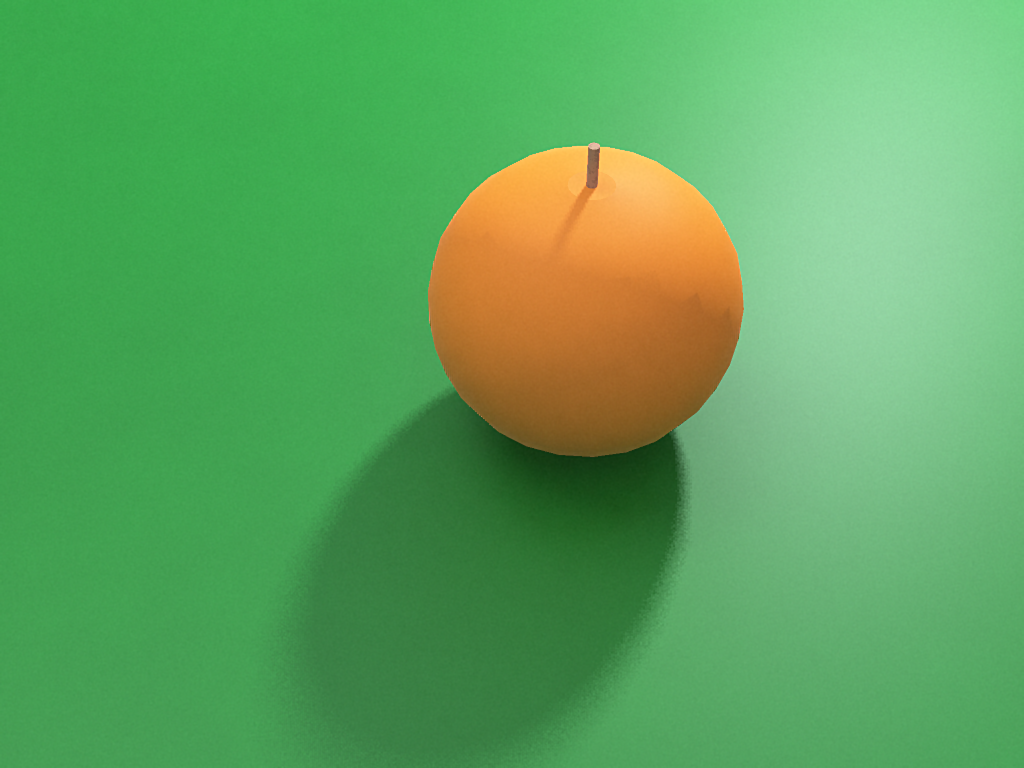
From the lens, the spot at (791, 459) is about 332 millimeters away.
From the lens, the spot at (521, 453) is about 332 millimeters away.
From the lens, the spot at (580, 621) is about 298 millimeters away.
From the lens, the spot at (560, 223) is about 290 millimeters away.
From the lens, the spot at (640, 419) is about 299 millimeters away.
